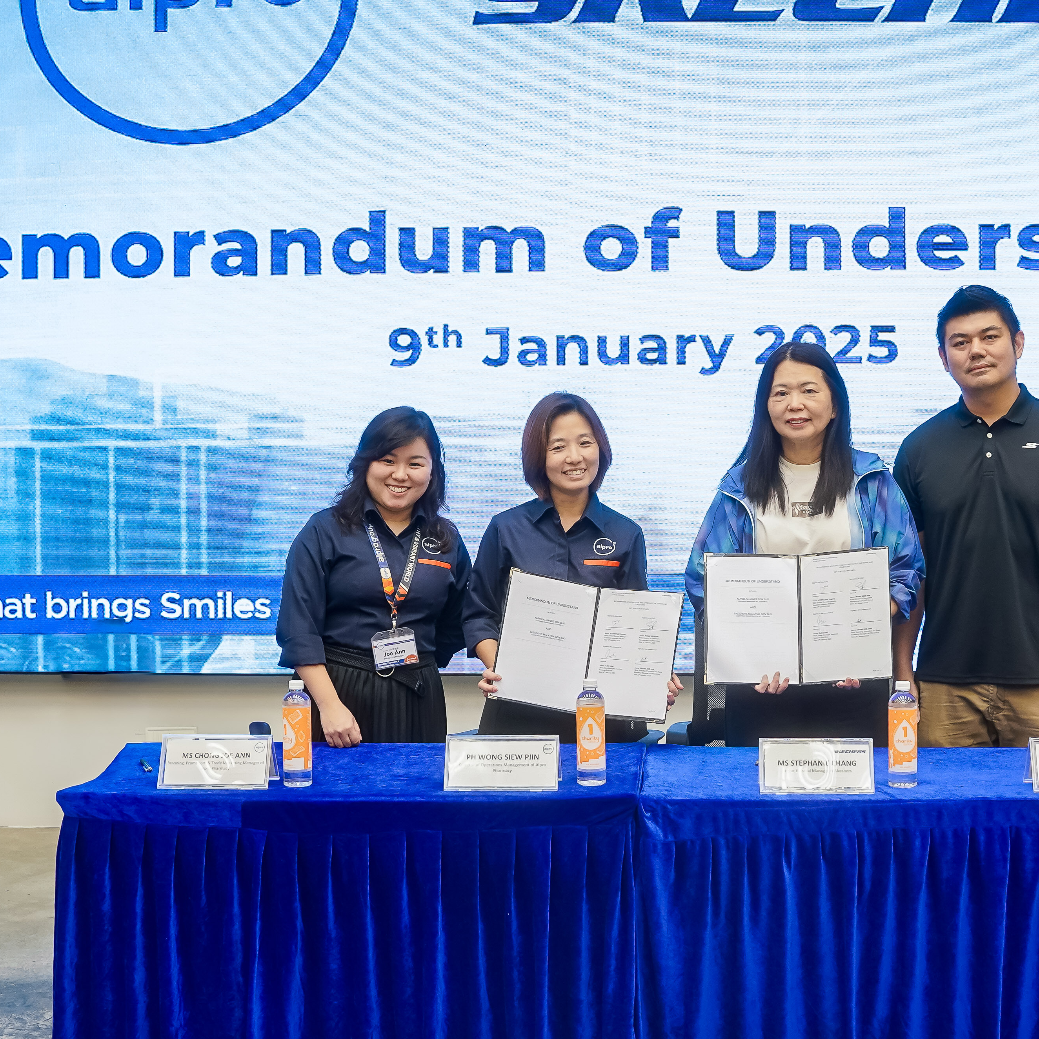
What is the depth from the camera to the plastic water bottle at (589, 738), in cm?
243.4
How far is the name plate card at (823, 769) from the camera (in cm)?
237.3
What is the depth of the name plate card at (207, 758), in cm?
240.2
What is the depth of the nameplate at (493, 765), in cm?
238.7
